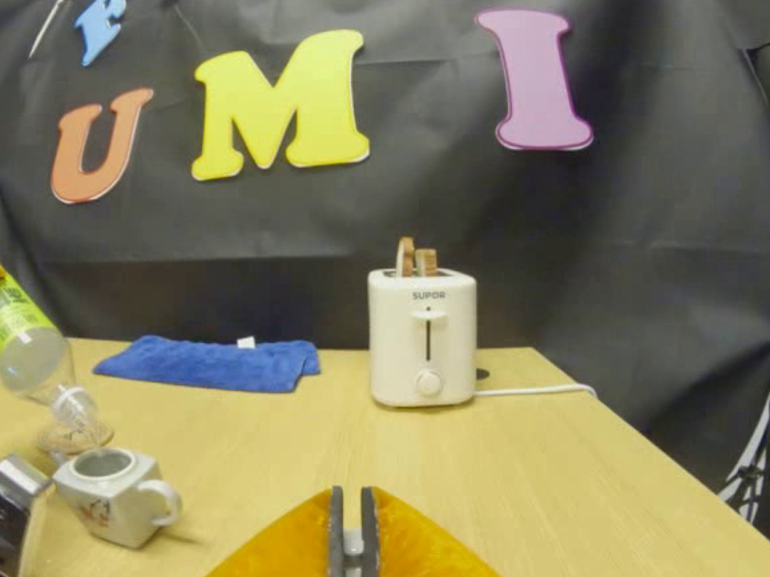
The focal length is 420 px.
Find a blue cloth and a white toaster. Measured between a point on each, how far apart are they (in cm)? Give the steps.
Blue cloth: at (263, 368), depth ≈ 61.6 cm
White toaster: at (423, 309), depth ≈ 45.6 cm
Difference across the image ≈ 23.7 cm
Depth difference = 61.6 - 45.6 = 16.0 cm
Straight-line distance = √(difference across the image² + depth difference²) = √(23.7² + 16.0²) = 28.6 cm
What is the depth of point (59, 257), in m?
0.844
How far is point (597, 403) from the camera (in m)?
0.439
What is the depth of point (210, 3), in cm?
70.6
